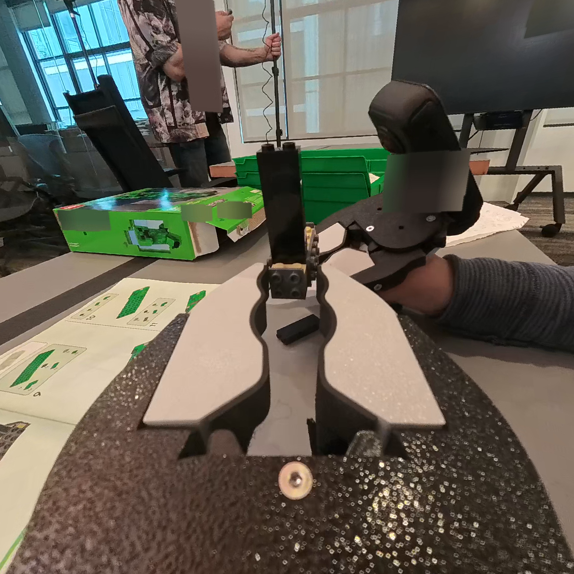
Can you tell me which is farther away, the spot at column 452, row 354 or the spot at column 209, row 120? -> spot at column 209, row 120
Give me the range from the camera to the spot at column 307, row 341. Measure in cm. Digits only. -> 25.6
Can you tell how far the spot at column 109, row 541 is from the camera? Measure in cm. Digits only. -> 4.3
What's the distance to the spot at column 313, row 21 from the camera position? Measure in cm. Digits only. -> 335.9
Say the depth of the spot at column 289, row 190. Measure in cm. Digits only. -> 10.9
